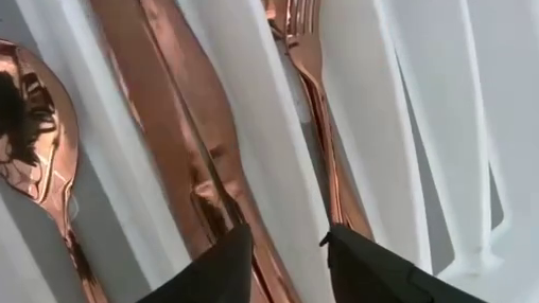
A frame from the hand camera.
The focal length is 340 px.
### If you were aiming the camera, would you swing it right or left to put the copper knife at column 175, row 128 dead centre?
left

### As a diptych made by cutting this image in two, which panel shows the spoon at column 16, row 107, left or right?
left

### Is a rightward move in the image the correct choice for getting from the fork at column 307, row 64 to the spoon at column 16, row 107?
no

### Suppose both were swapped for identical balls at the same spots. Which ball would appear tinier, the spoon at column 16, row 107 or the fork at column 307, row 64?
the fork

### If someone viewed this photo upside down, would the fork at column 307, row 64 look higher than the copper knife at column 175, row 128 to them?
no

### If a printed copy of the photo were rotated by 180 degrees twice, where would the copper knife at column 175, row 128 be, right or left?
left

